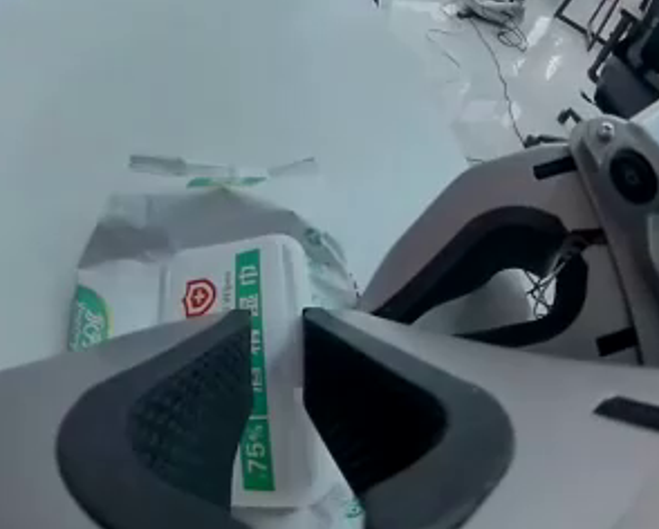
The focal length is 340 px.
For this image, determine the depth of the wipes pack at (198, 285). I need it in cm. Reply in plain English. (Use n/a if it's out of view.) Around 13.1 centimeters.
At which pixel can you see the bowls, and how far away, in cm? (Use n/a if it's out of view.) n/a
